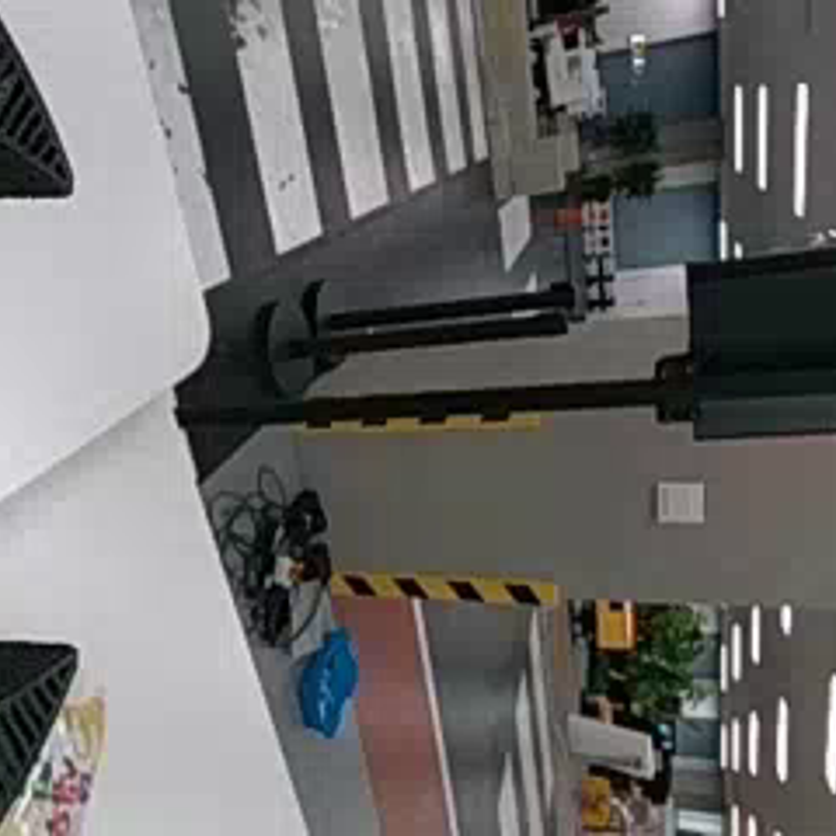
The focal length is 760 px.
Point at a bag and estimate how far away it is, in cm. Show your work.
Position in the image: (332, 670)
Edges: (311, 727), (347, 636)
Span in the image = √((347 - 311)² + (727 - 636)²) = 98 px
True span ≈ 32.9 cm
Depth = focal length · true span / span in the image = 760 · 32.9 / 98 = 255.1 cm
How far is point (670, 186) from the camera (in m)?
13.448
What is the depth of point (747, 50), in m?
9.983
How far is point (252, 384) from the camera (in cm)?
226.5
